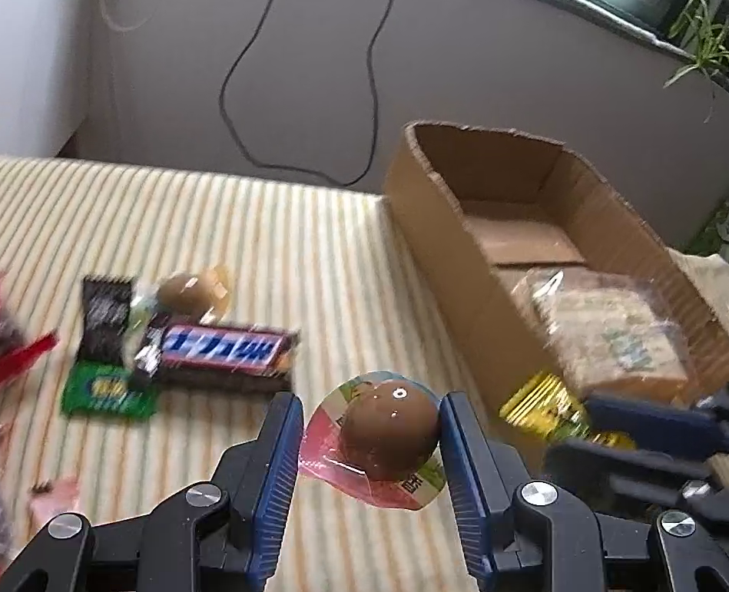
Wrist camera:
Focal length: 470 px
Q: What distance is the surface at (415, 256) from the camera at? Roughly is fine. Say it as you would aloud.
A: Thirty-one centimetres.
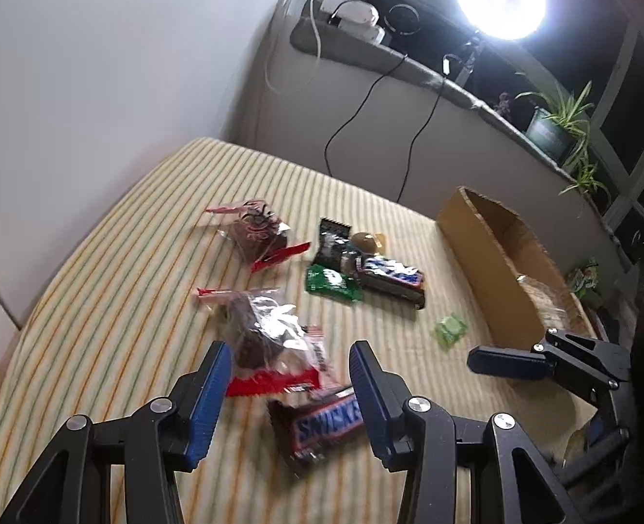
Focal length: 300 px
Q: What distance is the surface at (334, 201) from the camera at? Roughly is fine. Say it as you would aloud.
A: Thirty-three centimetres.
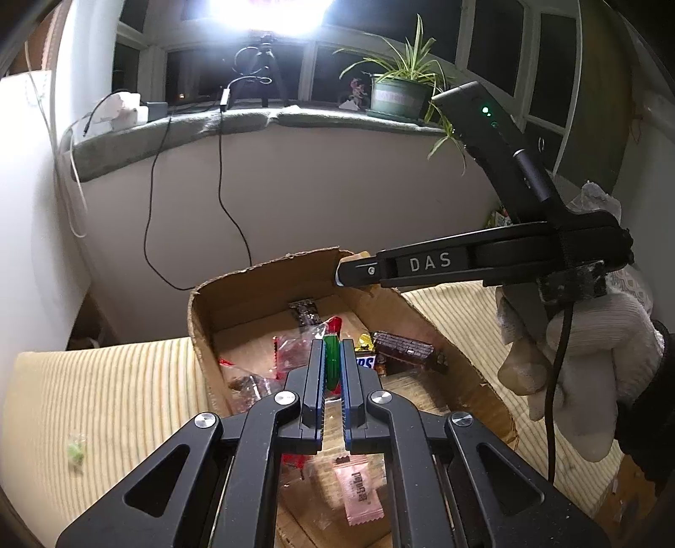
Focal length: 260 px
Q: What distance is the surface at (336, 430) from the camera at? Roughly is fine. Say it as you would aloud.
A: Fifteen centimetres.
